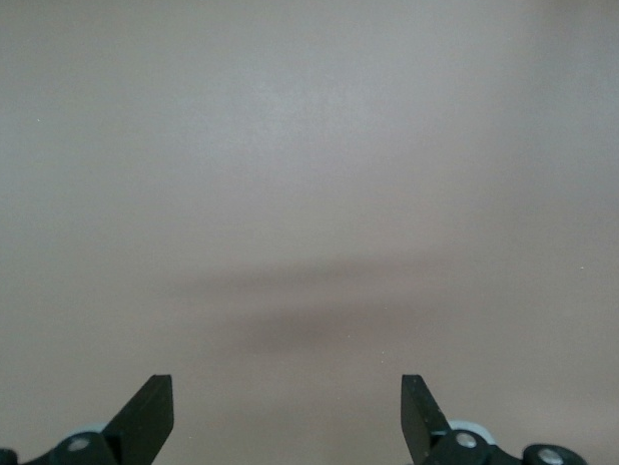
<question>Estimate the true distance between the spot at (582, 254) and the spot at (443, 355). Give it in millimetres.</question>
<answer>269</answer>
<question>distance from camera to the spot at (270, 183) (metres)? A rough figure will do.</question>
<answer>0.57</answer>
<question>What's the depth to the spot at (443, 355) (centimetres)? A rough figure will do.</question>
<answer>62</answer>
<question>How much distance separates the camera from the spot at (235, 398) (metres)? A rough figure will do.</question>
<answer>0.62</answer>
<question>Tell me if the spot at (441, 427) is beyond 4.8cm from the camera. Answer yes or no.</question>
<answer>Yes</answer>
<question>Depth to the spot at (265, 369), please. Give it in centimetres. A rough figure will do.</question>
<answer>62</answer>
